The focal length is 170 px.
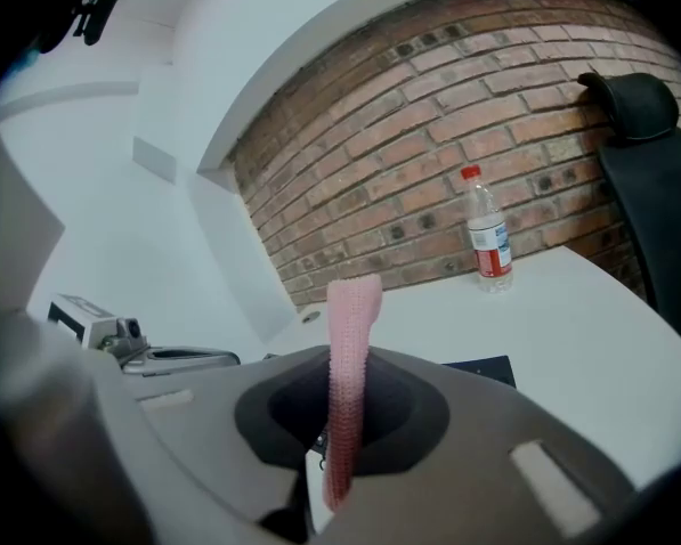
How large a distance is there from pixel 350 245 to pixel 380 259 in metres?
0.092

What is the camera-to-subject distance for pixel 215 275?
1.737ft

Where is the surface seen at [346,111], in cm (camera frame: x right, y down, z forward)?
(0.9, -40.3, 33.0)

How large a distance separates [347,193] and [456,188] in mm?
264

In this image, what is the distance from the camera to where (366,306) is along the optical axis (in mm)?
91

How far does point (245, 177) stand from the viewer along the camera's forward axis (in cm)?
58.0

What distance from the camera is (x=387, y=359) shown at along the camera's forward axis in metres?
0.078

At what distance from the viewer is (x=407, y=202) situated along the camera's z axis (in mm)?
361

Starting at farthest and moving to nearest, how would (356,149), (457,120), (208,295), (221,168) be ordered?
(221,168)
(208,295)
(356,149)
(457,120)

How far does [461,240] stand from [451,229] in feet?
0.111

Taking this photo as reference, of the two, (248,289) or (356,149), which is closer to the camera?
(356,149)

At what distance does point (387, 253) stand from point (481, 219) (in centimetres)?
24.5

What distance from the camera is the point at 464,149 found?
25.6 centimetres

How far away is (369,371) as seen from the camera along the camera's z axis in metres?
0.081

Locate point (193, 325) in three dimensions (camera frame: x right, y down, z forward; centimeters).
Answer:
(-47.9, 17.7, 46.0)

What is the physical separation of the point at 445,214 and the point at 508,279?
188mm

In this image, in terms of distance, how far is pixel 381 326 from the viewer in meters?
0.344

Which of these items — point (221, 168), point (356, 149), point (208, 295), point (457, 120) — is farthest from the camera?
point (221, 168)

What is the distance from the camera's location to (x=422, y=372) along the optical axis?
66 mm

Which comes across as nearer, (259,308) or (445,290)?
(445,290)

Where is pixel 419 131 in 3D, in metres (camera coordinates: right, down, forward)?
(0.168, -0.305, 0.284)

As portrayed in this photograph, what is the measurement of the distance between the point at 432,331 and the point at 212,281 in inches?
25.59
